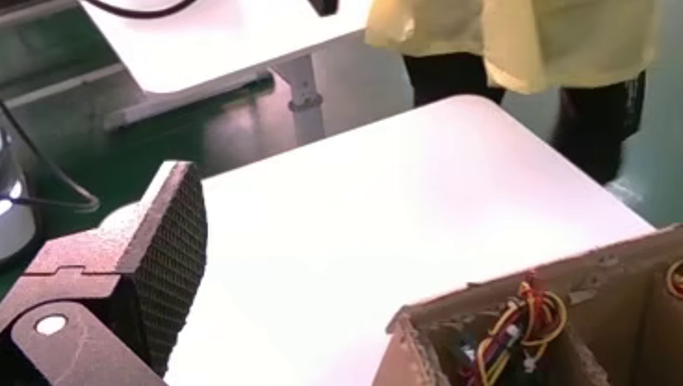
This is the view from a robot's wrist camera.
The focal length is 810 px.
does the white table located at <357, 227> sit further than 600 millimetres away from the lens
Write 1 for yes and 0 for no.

1

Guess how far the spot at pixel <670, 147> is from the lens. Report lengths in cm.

It's roughly 199.2 centimetres from the lens.

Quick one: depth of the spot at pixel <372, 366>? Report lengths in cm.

Maybe 77.0 centimetres.

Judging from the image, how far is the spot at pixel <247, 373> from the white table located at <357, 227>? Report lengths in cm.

About 23.1 centimetres.

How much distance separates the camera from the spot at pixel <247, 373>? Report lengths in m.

Its depth is about 0.786 metres.

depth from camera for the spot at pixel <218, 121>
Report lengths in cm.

Looks like 230.2 centimetres.

